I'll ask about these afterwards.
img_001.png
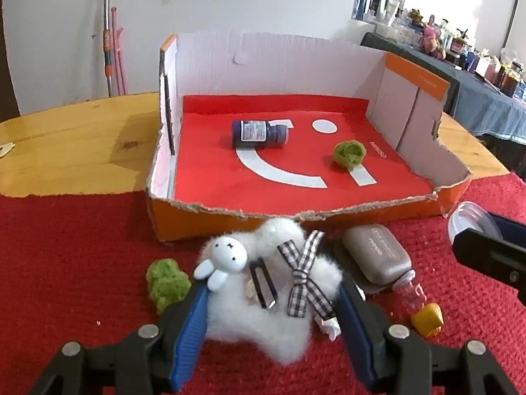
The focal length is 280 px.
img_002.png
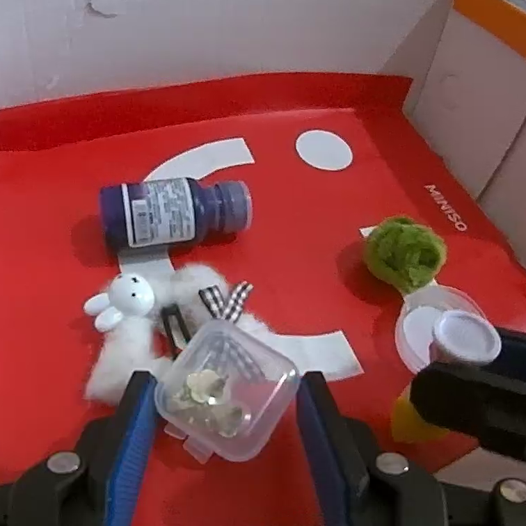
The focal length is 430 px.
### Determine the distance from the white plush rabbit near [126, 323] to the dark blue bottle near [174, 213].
About 1.7 inches.

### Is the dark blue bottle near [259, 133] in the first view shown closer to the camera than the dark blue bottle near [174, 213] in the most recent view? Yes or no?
No.

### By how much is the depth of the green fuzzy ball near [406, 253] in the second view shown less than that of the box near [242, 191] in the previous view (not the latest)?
3.1 inches.

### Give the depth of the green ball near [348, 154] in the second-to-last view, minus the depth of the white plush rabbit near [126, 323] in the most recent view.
4.9 inches.

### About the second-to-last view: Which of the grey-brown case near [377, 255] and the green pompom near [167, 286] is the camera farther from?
The grey-brown case.

